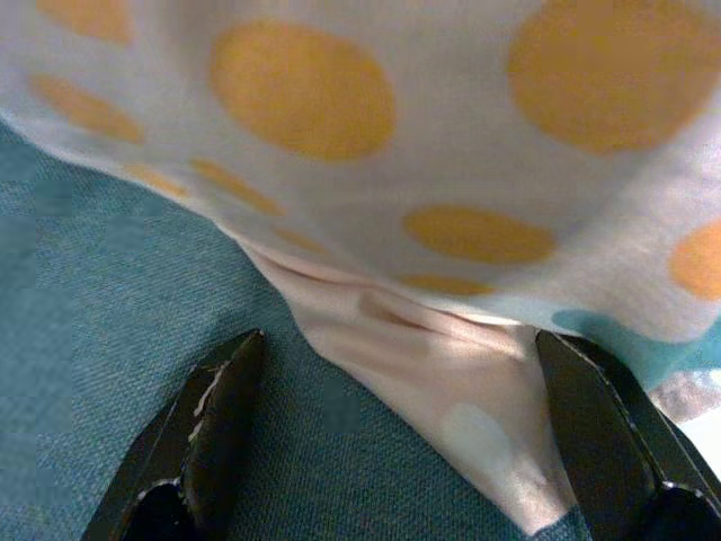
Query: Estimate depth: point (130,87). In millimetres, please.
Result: Around 69mm.
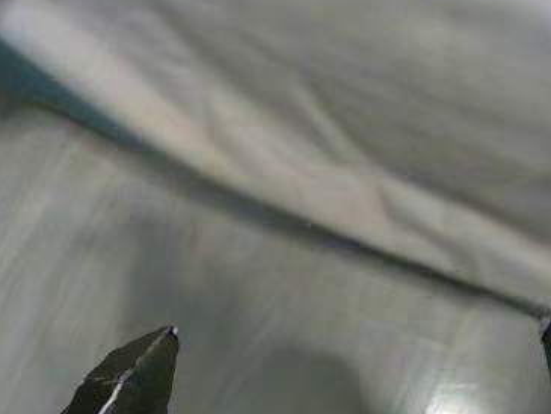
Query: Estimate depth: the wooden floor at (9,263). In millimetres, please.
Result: Around 653mm.
